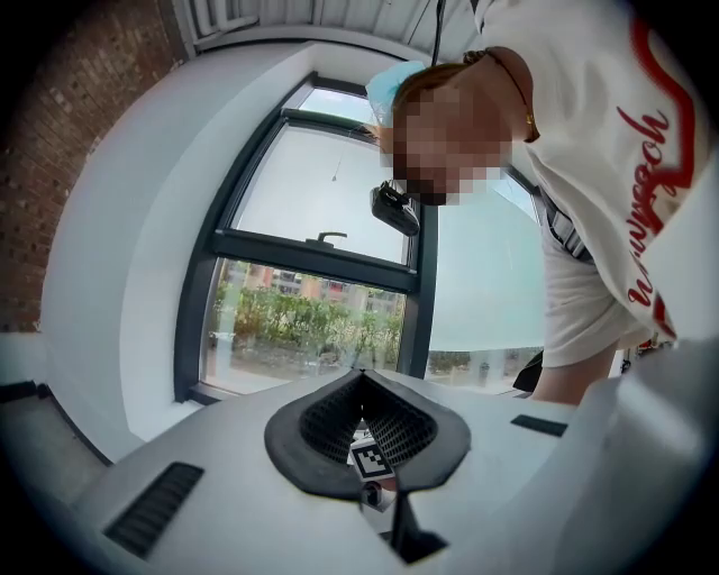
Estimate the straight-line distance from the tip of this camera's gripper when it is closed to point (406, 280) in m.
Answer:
0.62

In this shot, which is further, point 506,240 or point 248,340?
point 506,240

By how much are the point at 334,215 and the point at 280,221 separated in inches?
9.16

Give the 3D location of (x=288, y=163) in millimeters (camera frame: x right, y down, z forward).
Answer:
(-356, -614, 693)

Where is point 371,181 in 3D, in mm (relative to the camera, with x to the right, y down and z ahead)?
(57, -536, 776)

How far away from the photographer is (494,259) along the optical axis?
3.032ft

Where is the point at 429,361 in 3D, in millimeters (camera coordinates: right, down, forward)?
(337, 359, 747)

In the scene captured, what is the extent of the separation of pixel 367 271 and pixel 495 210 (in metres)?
1.18

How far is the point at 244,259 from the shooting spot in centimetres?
60.7

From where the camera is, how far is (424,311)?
0.65 m

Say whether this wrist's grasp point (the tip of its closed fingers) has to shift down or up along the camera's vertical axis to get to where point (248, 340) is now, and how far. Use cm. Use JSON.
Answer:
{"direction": "down", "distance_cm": 17.8}

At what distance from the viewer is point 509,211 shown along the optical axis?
3.545 feet

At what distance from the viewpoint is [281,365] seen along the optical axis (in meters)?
0.65

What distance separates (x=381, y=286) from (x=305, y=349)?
421 mm

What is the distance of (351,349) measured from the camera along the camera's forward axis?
0.71m

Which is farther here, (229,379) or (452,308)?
(452,308)

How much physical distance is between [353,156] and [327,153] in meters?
0.14

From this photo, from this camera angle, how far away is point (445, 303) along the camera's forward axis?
0.78 meters

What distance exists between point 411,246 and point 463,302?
1.362 ft

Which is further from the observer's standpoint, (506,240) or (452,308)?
(506,240)

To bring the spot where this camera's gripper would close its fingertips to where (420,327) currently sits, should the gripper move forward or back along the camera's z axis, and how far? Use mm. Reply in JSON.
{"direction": "forward", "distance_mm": 527}

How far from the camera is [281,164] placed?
2.246 feet

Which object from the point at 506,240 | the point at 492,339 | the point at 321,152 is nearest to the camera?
the point at 321,152

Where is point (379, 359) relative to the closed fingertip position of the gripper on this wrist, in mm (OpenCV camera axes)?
(78, 276, 614)

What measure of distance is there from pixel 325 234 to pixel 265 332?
0.49 meters

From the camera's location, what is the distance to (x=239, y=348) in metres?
0.62

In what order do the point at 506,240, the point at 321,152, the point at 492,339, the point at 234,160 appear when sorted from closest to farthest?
the point at 234,160 → the point at 321,152 → the point at 492,339 → the point at 506,240
